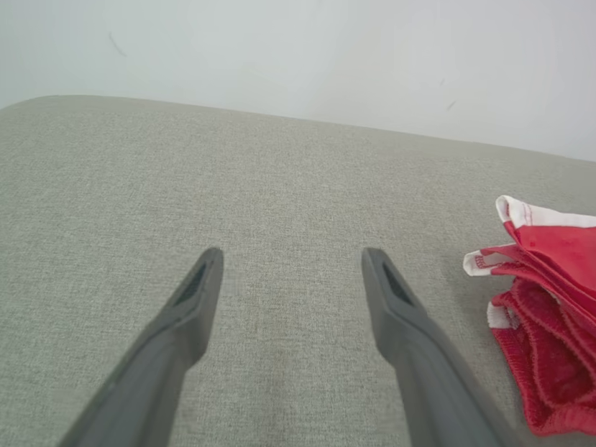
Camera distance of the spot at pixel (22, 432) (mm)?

~152 mm

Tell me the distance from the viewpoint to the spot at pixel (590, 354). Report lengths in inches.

~6.6 in

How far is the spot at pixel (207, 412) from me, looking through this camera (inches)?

~6.7 in

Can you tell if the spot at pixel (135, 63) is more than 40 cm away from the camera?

yes

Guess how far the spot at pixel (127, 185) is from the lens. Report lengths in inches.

~10.9 in

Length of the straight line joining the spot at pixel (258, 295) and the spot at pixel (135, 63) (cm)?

~51.0 cm

